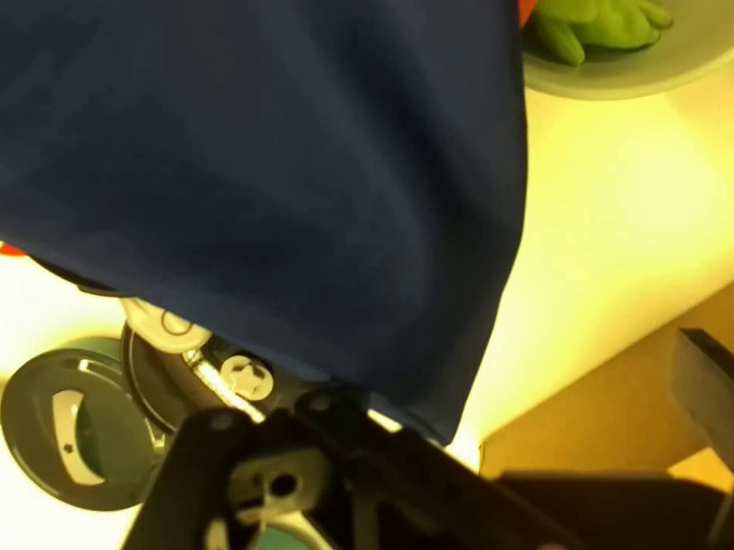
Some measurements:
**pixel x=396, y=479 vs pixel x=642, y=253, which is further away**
That would be pixel x=642, y=253.

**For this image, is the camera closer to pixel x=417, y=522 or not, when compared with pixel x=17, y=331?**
Yes

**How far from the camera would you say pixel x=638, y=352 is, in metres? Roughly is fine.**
Close to 0.30 m.

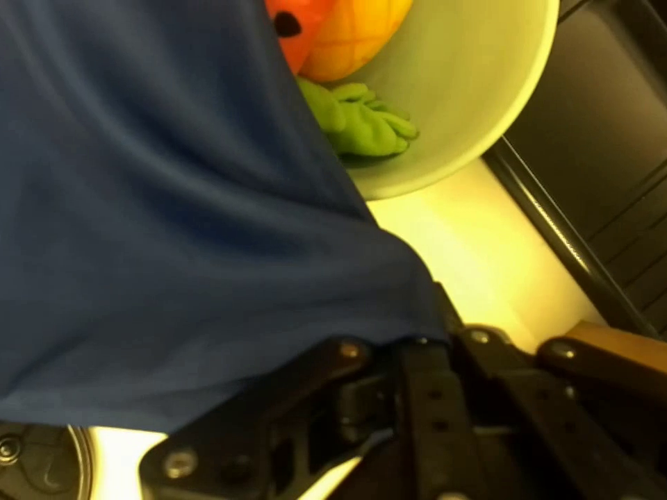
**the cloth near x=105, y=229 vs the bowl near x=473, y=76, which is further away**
That would be the bowl.

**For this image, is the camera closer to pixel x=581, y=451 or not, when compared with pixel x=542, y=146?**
Yes

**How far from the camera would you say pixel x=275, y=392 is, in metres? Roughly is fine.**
Close to 0.10 m.

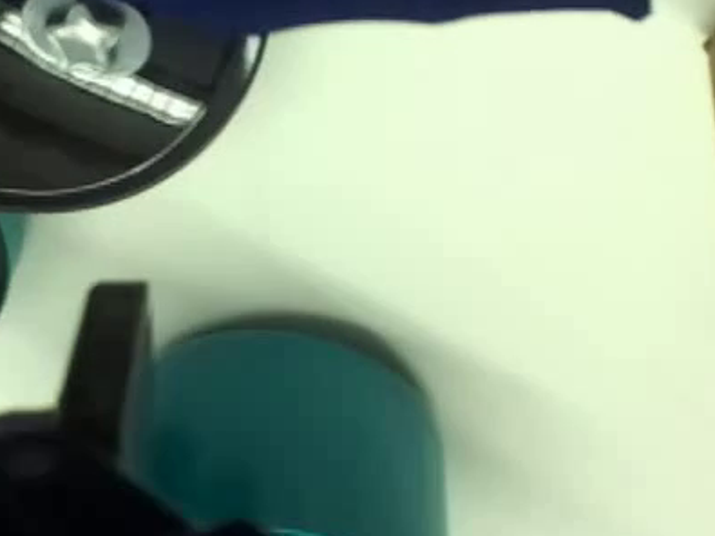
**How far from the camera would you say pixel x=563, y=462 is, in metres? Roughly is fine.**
Close to 0.44 m.

